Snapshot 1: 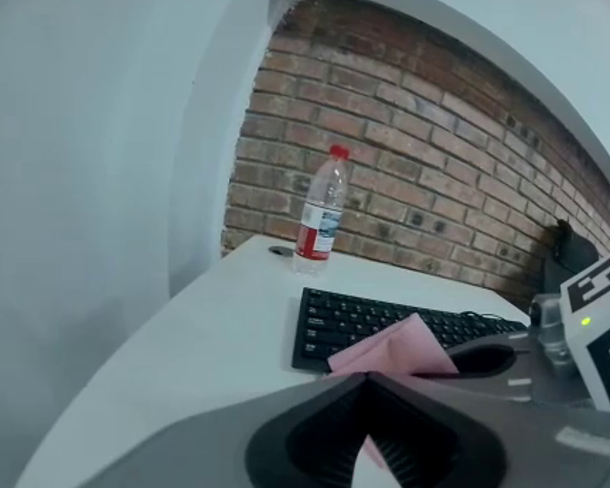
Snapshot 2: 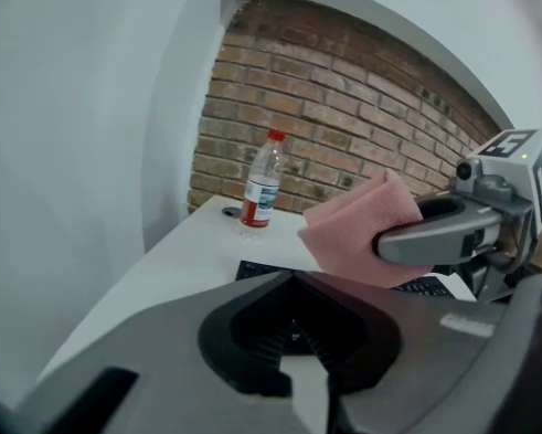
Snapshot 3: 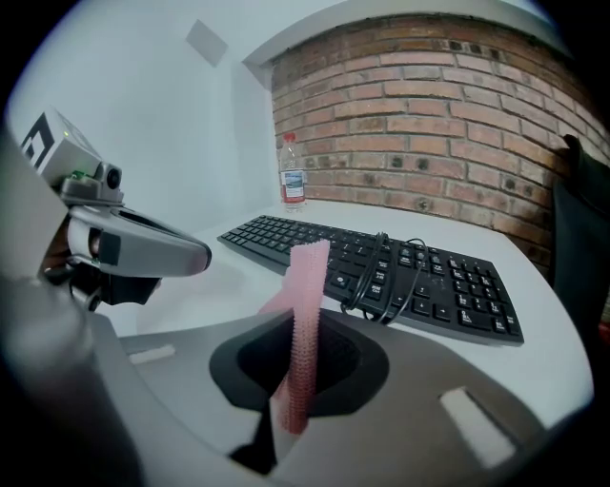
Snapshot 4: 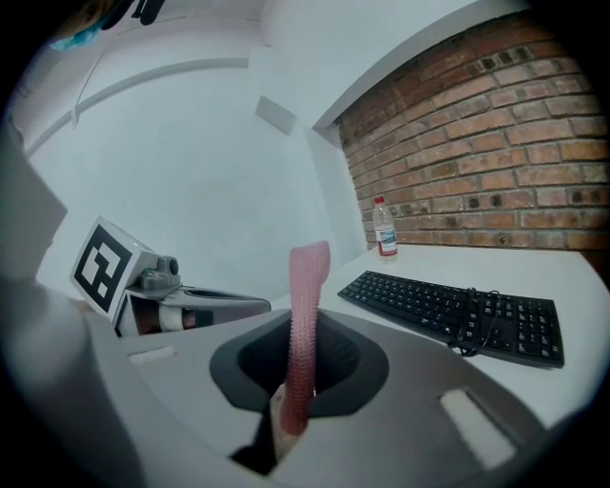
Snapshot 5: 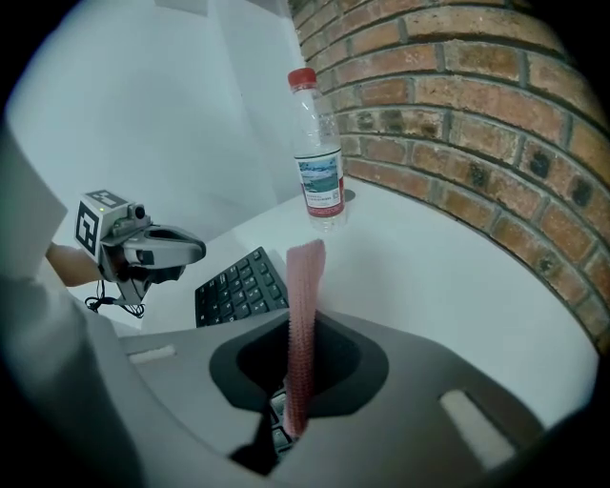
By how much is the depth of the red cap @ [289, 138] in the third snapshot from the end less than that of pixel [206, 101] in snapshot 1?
53 mm.
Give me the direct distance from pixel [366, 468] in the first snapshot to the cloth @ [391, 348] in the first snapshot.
About 90 mm.
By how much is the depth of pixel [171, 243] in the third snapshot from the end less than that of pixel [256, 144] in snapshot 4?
549 mm.
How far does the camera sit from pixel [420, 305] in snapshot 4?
About 205 mm.
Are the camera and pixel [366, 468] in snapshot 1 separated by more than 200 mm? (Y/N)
N.
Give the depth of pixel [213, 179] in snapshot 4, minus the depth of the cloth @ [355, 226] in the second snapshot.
420 mm.
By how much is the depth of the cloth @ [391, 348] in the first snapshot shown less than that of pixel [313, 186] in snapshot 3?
443 mm.
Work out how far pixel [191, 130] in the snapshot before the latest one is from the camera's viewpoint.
About 482 mm.
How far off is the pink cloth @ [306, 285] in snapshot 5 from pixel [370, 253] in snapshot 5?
About 139 mm.
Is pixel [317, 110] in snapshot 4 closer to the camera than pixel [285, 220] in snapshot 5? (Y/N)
N.
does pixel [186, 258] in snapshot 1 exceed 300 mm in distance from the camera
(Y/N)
Y.
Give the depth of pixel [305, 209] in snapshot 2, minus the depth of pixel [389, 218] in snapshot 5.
311 mm.
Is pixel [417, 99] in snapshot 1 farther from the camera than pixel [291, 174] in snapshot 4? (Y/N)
N.
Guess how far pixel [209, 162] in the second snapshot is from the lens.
About 501 mm.
